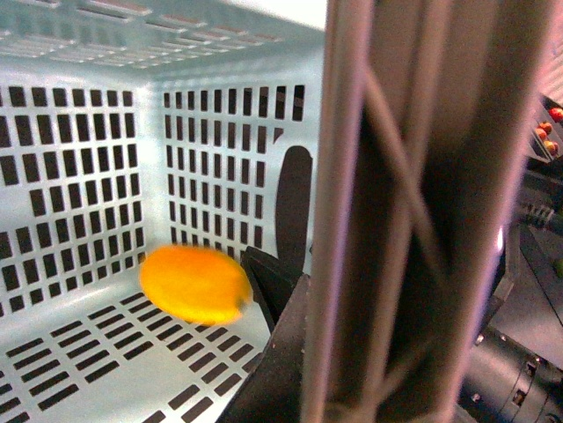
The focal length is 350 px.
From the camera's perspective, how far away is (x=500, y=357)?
172 mm

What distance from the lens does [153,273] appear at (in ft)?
1.00

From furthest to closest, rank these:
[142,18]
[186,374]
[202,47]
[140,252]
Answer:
[140,252] > [186,374] > [202,47] > [142,18]

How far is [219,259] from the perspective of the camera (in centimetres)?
31.7

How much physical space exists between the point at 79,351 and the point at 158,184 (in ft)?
0.49

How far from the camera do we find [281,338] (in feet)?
0.25

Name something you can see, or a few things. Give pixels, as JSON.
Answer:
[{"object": "handle", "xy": [413, 212]}]

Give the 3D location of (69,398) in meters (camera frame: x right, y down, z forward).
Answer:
(-0.139, 0.120, 0.229)

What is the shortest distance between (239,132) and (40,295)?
0.21 m

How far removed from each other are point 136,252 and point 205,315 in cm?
9.7

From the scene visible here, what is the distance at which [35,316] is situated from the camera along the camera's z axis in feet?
0.91

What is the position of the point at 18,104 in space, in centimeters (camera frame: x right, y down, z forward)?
(-18.1, -7.7, 23.9)

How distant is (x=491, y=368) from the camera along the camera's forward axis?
169mm

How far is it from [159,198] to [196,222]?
0.143 feet

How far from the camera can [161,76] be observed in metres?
0.28

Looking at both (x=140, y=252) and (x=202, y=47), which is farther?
(x=140, y=252)

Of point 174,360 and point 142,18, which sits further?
point 174,360

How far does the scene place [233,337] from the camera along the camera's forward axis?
282mm
